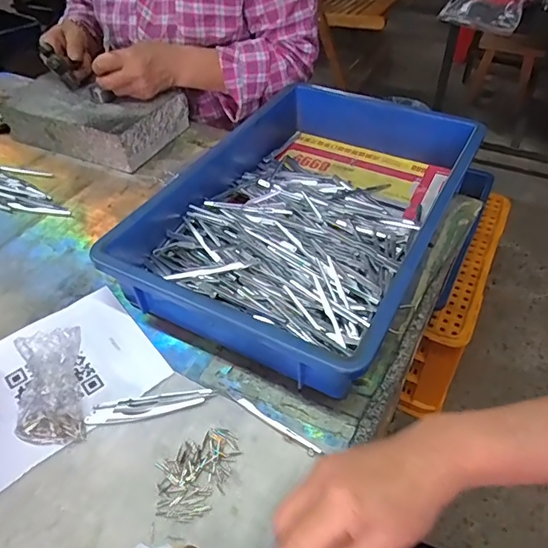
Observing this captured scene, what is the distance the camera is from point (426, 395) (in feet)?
3.11

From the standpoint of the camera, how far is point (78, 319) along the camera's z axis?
0.49 m

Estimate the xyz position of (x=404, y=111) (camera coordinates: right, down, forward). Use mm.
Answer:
(174, -216, 640)

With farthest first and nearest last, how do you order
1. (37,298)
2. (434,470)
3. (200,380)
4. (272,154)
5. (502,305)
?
(502,305) → (272,154) → (37,298) → (200,380) → (434,470)

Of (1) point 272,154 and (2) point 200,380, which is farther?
(1) point 272,154

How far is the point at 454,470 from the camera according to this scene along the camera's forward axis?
0.923ft

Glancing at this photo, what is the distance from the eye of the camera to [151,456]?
40.1cm

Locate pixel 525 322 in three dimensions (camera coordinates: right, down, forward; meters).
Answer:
(0.594, 0.115, 1.121)

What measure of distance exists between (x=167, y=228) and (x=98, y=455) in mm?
248

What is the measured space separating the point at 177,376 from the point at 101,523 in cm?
13.3

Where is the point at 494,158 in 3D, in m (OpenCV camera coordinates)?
(0.691, -0.361, 1.496)

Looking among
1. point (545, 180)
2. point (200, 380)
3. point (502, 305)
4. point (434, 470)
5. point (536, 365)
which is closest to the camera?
point (434, 470)

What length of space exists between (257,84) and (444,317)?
50.6cm

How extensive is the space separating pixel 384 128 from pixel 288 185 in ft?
0.58

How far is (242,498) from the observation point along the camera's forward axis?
37.7 cm

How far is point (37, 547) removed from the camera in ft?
1.17

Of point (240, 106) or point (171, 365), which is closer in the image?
point (171, 365)

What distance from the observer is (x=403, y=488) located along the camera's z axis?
27.2 cm

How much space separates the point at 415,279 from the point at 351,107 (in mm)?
284

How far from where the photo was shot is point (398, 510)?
0.871ft

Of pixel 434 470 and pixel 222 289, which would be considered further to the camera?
pixel 222 289

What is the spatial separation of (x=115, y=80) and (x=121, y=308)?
345mm

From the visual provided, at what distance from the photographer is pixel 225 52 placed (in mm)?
717
